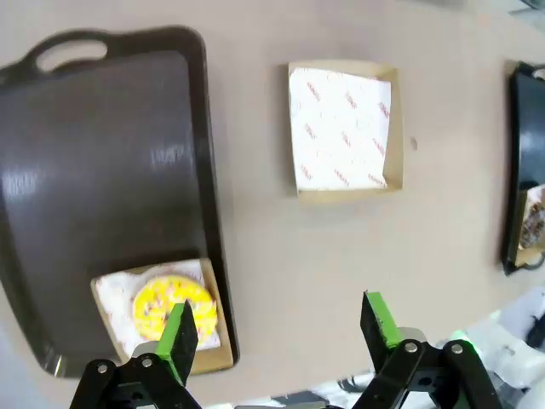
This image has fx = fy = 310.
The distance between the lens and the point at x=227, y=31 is 28.1 cm.
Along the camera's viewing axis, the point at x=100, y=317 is 32.0 cm out.
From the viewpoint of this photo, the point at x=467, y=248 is 42.9 cm away.
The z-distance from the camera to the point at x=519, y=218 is 41.6 cm.
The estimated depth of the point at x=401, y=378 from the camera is 8.1 cm.
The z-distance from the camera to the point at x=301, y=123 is 32.0 cm.
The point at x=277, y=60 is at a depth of 30.0 cm.
